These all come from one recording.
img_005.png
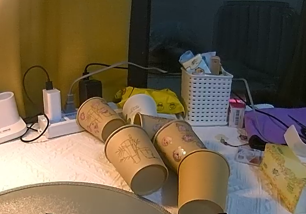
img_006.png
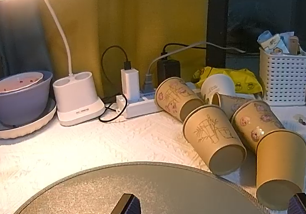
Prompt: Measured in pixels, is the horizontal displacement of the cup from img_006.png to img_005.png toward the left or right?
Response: Left

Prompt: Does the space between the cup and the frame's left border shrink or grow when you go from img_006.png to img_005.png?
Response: Shrink

